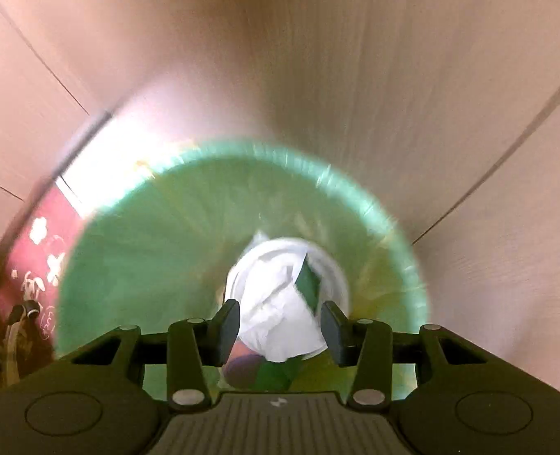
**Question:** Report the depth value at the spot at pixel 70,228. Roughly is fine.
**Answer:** 33 inches.

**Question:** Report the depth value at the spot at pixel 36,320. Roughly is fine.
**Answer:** 31 inches.

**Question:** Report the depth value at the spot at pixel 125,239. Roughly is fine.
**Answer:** 11 inches.

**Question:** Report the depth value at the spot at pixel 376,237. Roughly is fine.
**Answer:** 9 inches.

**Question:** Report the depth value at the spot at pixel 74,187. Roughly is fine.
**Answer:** 34 inches.

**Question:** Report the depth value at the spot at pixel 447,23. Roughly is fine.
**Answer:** 3 inches.

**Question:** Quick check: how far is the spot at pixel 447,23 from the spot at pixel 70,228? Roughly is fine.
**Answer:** 42 inches.

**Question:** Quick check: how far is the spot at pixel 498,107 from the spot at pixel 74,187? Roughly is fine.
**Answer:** 43 inches.

